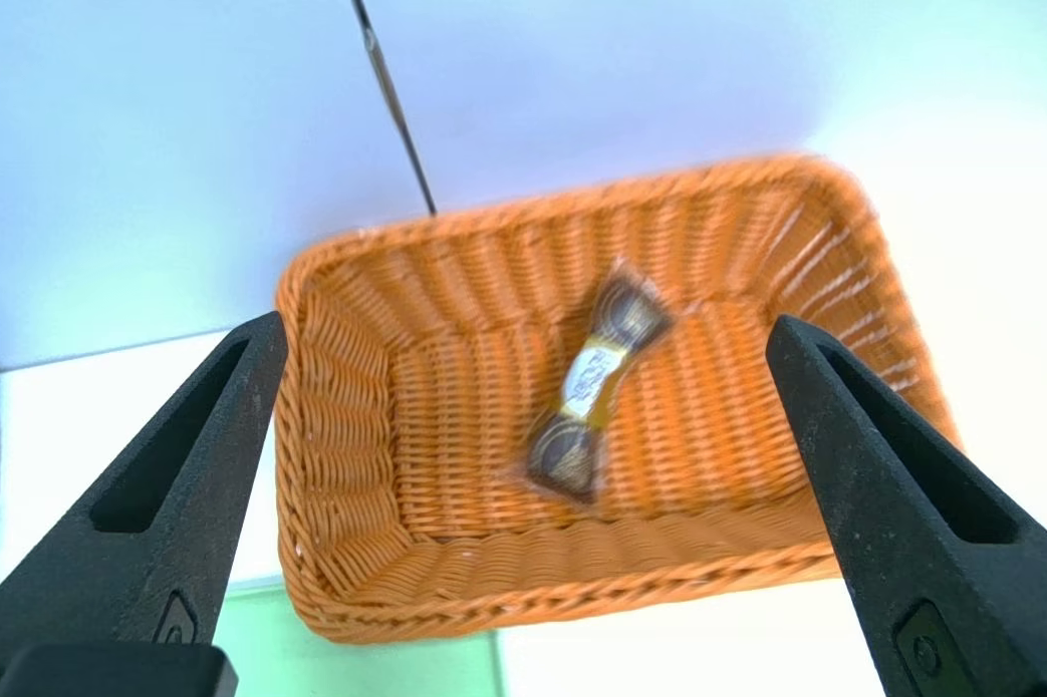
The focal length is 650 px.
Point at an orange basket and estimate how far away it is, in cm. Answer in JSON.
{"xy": [438, 304], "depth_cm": 37.5}
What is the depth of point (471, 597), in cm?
27.4
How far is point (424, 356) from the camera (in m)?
0.395
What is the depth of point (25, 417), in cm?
43.4
